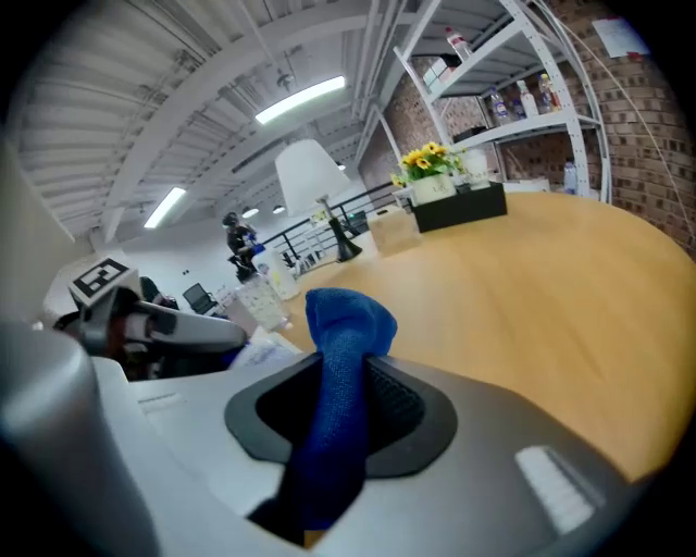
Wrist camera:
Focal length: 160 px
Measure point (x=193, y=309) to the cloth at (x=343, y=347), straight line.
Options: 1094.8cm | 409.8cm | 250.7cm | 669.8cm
409.8cm
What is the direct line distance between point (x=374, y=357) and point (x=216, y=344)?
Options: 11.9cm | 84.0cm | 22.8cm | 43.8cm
11.9cm
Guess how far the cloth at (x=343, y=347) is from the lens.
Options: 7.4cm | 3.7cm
7.4cm
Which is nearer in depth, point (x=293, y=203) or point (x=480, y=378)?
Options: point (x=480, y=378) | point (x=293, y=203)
point (x=480, y=378)
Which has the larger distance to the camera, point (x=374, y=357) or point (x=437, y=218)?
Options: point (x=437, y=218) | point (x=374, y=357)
point (x=437, y=218)
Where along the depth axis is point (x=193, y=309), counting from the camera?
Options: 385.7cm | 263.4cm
263.4cm
